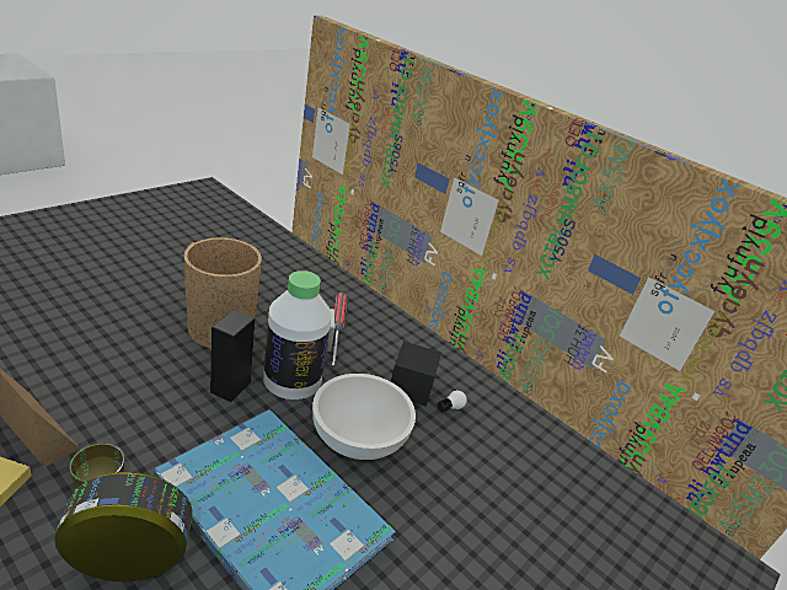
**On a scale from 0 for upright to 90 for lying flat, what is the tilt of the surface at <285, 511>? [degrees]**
Around 90 deg

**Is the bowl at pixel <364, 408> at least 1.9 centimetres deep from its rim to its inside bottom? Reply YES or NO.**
YES

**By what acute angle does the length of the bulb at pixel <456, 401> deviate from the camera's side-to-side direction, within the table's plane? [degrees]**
Around 37 deg

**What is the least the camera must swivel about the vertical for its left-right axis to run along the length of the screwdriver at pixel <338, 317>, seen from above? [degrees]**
Around 90 deg

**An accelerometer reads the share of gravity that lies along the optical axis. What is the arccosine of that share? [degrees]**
Around 57 deg

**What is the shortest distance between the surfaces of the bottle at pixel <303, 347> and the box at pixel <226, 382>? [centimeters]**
Around 1.4 centimetres

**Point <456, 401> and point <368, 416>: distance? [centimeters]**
Around 9.8 centimetres

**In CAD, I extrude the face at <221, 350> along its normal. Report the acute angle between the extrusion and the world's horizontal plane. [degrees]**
Around 0 deg

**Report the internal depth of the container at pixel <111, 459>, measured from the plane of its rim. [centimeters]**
Around 1.4 centimetres

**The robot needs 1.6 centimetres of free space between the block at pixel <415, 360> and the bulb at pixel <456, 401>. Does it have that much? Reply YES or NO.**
NO

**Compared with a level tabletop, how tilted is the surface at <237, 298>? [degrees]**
Around 88 deg

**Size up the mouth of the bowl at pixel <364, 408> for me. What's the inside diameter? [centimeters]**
Around 8.9 centimetres

